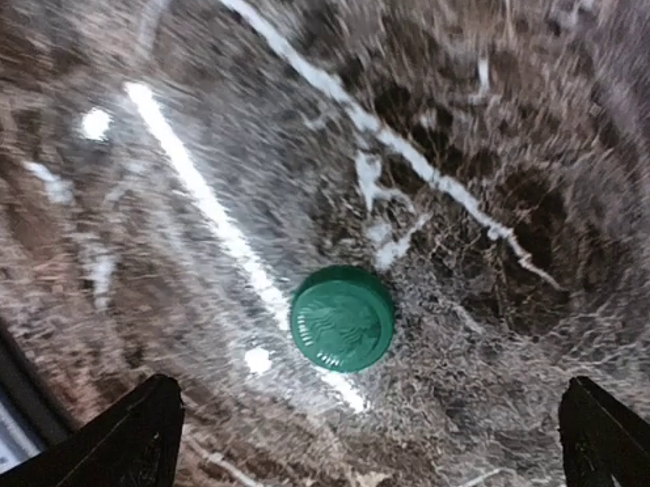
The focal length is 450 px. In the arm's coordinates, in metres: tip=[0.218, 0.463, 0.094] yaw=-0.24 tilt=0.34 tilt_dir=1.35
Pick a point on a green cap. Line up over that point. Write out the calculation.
Green cap: pixel (344, 318)
Where the gripper would land: (372, 307)
Error right in the image: about -0.010 m
Error up in the image: about -0.004 m
Image right, in the arm's axes = (cos(yaw), sin(yaw)) = (cos(-0.24), sin(-0.24)) = (0.971, -0.238)
Image up, in the arm's axes = (-sin(yaw), cos(yaw)) = (0.238, 0.971)
Move = error right * image right + error up * image up = -0.010 * (0.971, -0.238) + (-0.004) * (0.238, 0.971) = (-0.011, -0.002) m
Goal = tip + move = (0.218, 0.463) + (-0.011, -0.002) = (0.207, 0.461) m
Distance to move = sqrt((-0.011)^2 + (-0.002)^2) = 0.011 m
Lined up before the move (within 0.02 m)? 0.011 < 0.02, so yes
